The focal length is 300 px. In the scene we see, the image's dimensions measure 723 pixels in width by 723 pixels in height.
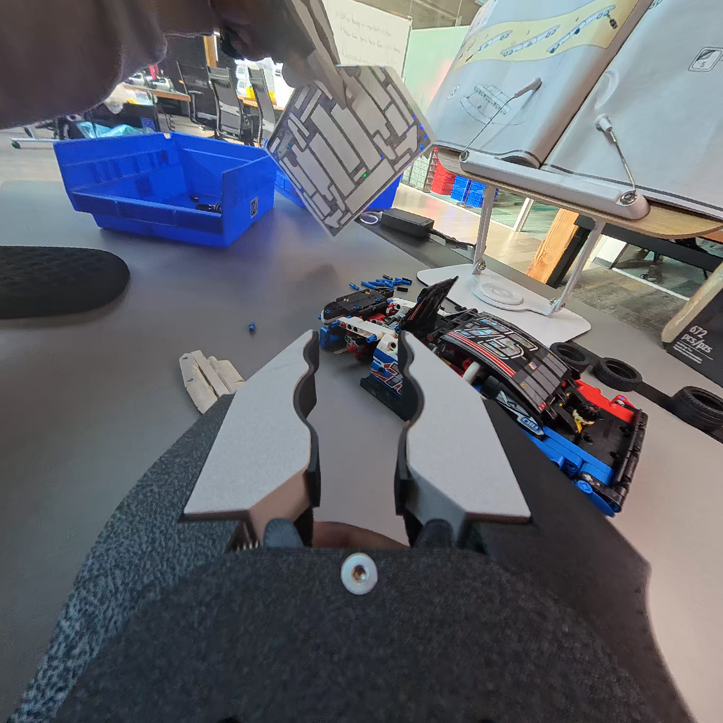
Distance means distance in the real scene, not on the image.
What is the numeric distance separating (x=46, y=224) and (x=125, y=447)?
45.2cm

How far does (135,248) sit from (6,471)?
341 mm

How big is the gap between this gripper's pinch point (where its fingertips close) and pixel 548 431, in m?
0.142

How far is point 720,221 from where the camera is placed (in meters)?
0.248

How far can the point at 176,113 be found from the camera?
237.1 centimetres

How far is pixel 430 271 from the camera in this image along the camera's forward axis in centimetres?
49.9

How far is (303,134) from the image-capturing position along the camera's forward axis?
0.403 meters

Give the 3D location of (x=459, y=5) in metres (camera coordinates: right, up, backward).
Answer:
(1.282, 4.665, -3.978)

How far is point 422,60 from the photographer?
4185 millimetres

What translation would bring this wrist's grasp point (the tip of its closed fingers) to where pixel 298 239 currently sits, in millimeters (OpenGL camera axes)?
(-111, 200, -382)

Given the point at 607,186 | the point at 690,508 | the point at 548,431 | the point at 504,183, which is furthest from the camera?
the point at 504,183

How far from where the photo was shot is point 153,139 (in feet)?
1.785

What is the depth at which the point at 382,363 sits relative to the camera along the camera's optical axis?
0.857 feet

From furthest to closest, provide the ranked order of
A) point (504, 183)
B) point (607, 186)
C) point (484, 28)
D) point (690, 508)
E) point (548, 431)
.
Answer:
point (484, 28)
point (504, 183)
point (607, 186)
point (690, 508)
point (548, 431)

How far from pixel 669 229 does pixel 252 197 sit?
548 millimetres

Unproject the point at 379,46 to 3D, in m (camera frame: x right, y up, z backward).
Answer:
(0.144, 2.586, -2.490)

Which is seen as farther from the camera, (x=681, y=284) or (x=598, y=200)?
(x=681, y=284)

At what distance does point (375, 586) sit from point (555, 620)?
0.088 ft

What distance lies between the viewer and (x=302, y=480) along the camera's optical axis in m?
0.070

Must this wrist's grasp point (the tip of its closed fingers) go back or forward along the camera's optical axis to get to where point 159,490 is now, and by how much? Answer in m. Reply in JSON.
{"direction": "back", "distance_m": 0.086}

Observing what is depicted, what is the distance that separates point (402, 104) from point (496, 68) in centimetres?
13.2

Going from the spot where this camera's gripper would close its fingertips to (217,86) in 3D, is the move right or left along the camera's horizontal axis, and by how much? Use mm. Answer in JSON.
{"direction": "left", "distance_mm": 1748}

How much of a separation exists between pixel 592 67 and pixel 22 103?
51.0 centimetres

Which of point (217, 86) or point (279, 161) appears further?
point (217, 86)

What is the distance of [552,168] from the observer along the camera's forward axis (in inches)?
12.56

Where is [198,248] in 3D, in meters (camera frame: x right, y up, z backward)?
(-0.240, 0.166, -0.446)
